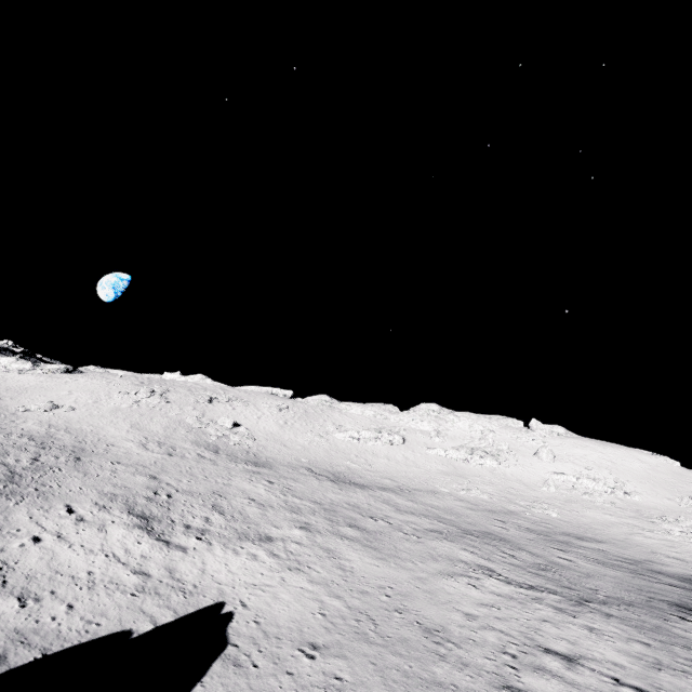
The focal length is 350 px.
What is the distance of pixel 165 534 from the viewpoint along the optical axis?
20.4 m

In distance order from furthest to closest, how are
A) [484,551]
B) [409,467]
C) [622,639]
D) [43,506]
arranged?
[409,467] → [484,551] → [43,506] → [622,639]

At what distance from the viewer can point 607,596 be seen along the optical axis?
62.2ft

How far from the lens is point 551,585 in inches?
774

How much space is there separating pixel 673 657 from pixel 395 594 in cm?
1096

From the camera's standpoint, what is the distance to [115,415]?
45406 mm

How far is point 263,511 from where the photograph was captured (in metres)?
26.0

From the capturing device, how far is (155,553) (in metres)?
18.4

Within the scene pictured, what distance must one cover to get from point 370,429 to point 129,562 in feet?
152

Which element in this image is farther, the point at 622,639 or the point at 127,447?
the point at 127,447

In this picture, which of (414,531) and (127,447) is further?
(127,447)

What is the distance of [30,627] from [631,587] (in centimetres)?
3030

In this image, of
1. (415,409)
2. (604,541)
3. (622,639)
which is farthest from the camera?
(415,409)

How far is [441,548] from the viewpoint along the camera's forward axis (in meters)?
23.7

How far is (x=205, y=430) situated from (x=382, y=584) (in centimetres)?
3639

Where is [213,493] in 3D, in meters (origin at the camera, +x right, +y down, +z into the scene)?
(-10.60, 11.81, 27.69)

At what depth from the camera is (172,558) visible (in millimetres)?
18234

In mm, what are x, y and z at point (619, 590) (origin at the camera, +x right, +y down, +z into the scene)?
(15843, 14212, 20078)

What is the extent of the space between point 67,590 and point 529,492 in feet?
166

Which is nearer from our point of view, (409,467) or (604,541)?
(604,541)

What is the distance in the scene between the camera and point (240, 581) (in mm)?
17234

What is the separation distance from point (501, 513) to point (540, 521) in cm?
396

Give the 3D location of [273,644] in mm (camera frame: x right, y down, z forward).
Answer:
(-2739, 11219, 12984)
